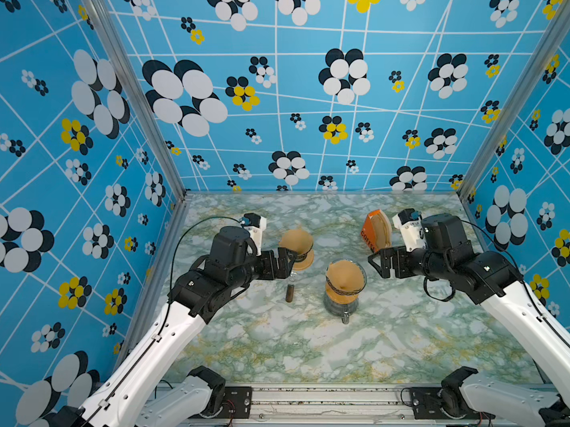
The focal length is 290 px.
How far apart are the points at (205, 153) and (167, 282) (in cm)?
49.0
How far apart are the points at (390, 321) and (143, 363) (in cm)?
68.6
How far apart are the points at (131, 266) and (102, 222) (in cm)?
19.5
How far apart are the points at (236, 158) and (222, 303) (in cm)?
75.7
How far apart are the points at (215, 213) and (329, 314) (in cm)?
59.5
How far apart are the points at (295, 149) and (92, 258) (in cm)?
72.1
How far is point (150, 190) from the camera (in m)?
1.052
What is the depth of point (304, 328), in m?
0.881
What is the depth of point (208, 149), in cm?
110.3
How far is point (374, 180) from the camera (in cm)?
122.5
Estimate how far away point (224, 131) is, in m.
1.052
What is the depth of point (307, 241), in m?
0.861
